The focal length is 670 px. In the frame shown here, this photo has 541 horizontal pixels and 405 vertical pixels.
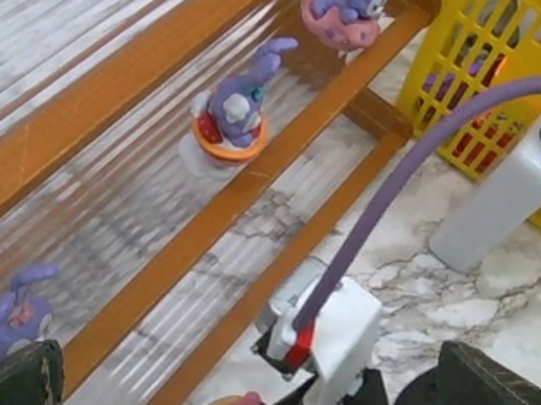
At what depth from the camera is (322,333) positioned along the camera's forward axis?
296 mm

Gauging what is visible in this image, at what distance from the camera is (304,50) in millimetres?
521

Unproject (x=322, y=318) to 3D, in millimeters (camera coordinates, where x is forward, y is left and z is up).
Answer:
(299, -23, -52)

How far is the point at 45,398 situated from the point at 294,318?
6.32 inches

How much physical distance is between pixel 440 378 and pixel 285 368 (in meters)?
0.155

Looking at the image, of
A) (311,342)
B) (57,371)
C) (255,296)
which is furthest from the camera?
(255,296)

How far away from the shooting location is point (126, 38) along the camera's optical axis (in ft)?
1.077

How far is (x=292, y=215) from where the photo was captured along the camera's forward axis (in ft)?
2.058

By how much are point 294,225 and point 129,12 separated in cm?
31.8

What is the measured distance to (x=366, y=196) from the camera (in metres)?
0.656

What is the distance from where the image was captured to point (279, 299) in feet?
0.989

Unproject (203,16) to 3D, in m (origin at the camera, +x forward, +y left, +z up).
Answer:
(0.324, 0.031, 0.086)

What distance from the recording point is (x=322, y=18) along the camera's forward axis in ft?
1.673

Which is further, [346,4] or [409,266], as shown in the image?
[409,266]

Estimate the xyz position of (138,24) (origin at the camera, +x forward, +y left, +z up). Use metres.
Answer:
(0.336, 0.064, 0.085)

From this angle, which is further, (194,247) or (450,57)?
(450,57)

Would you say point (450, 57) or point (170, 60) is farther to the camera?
point (450, 57)

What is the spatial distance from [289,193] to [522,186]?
21.2 cm

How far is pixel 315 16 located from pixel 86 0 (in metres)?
0.218

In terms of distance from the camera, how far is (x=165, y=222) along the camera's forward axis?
587mm

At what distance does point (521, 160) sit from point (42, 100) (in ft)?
1.178

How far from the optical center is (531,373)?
23.75 inches

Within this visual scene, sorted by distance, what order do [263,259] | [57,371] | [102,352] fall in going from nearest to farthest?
1. [57,371]
2. [102,352]
3. [263,259]
